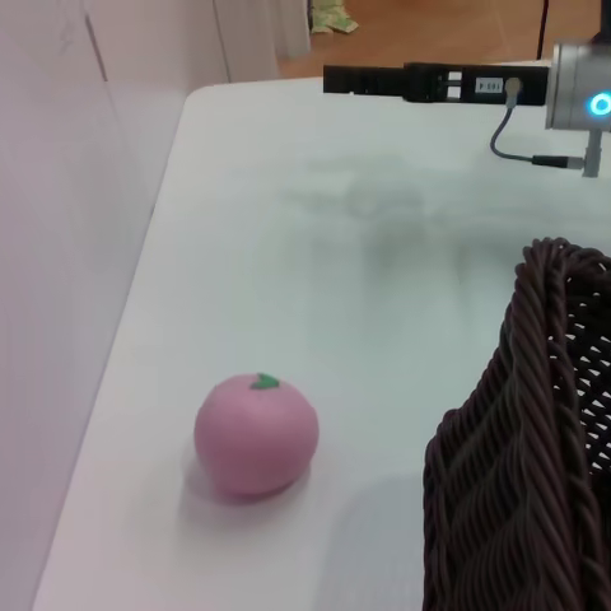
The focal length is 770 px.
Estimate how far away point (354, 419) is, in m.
0.449
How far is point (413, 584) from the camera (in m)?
0.375
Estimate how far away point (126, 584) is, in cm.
38.5
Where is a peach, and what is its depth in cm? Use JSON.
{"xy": [256, 435], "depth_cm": 38.3}
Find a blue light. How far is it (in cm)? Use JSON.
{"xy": [601, 106], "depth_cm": 46.5}
